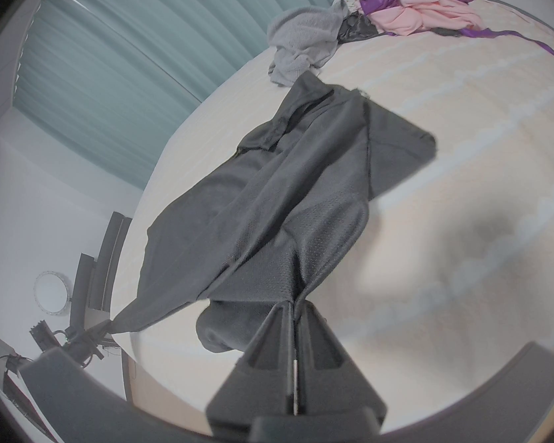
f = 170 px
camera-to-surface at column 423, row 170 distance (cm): 10
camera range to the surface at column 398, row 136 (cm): 12
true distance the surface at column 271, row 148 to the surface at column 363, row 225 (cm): 16
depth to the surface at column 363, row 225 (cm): 11
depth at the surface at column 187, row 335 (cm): 19
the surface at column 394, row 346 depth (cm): 8
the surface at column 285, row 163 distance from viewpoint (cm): 16
